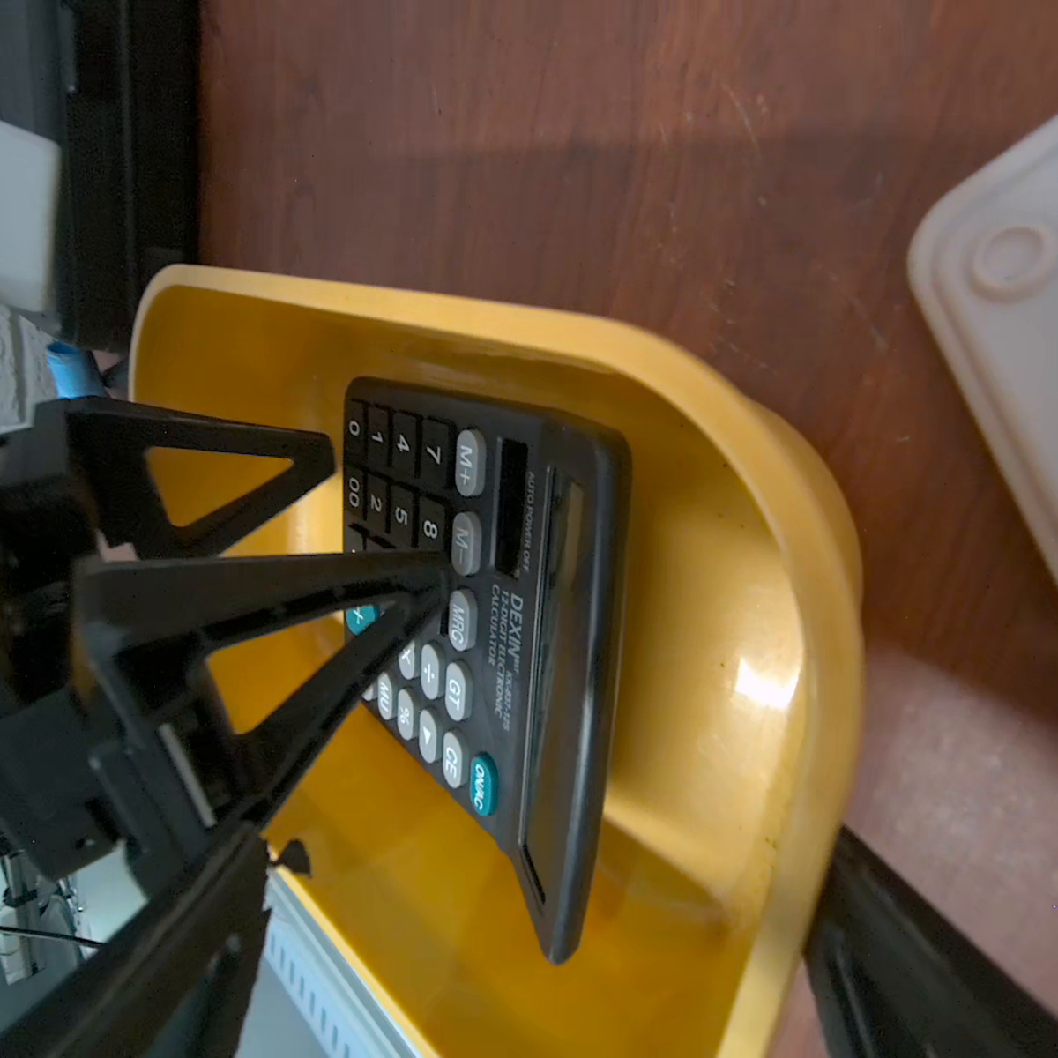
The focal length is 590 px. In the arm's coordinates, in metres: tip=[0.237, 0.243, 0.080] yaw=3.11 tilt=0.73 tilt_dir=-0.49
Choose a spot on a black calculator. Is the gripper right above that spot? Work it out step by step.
Black calculator: pixel (495, 482)
Where the gripper would land: (706, 702)
Gap right in the picture ≈ -0.044 m
Gap up in the picture ≈ 0.050 m
Picture right, in the arm's axes = (cos(yaw), sin(yaw)) = (cos(3.11), sin(3.11)) = (-1.000, 0.032)
Picture up, in the arm's axes = (-sin(yaw), cos(yaw)) = (-0.032, -1.000)
Move = gap right * picture right + gap up * picture up = -0.044 * (-1.000, 0.032) + 0.050 * (-0.032, -1.000) = (0.042, -0.051) m
New position = tip + move = (0.237, 0.243) + (0.042, -0.051) = (0.279, 0.192) m
Length of the move = sqrt(0.042^2 + (-0.051)^2) = 0.066 m
Lined up (within 0.02 m)? 0.066 >= 0.02, so no
